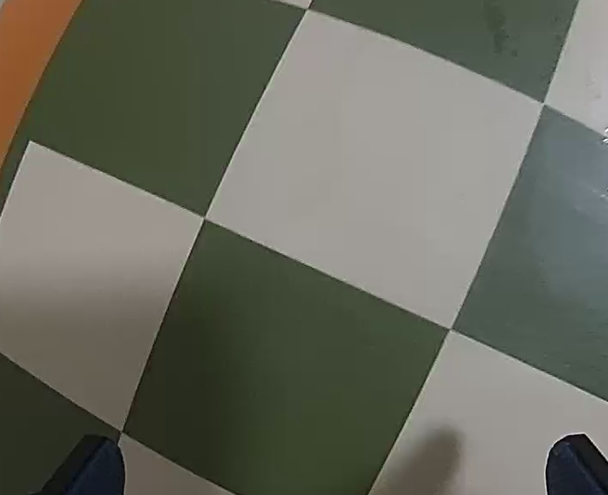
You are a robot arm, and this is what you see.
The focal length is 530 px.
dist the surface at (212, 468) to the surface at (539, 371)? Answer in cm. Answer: 10.8 cm
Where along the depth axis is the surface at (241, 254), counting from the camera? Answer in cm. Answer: 15.9 cm
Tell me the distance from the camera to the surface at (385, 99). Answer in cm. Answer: 15.6 cm
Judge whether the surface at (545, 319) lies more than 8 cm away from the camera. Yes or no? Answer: yes
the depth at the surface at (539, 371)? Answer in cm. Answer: 14.3 cm
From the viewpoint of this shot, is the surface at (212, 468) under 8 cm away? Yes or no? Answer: no
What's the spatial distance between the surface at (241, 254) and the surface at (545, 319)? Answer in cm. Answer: 9.5 cm
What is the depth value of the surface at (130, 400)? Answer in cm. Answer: 16.2 cm
